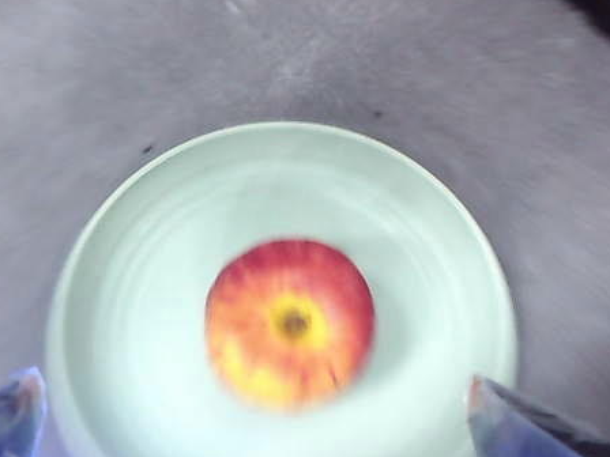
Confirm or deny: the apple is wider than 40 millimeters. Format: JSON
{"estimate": true}
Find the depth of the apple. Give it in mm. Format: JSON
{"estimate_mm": 222}
